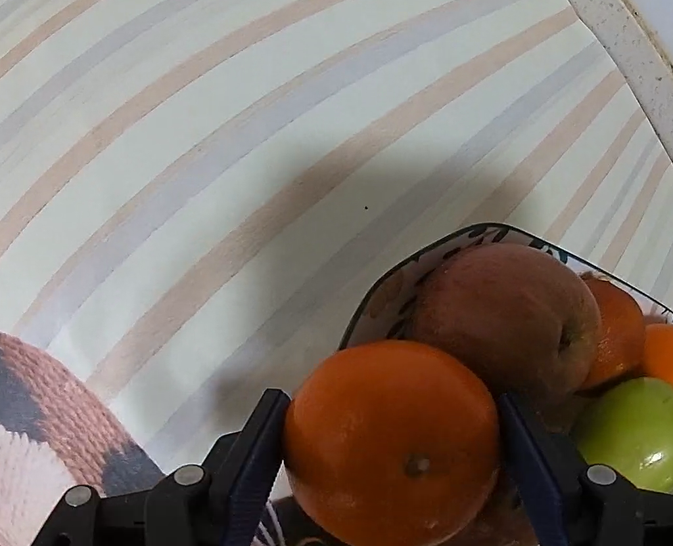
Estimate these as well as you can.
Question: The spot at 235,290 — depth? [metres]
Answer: 0.156

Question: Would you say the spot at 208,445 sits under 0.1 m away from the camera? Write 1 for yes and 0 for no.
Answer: 0

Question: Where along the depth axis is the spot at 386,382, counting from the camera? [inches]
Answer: 3.7

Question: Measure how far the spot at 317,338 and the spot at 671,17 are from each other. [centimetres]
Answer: 33.5

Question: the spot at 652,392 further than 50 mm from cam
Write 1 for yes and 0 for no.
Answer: 1

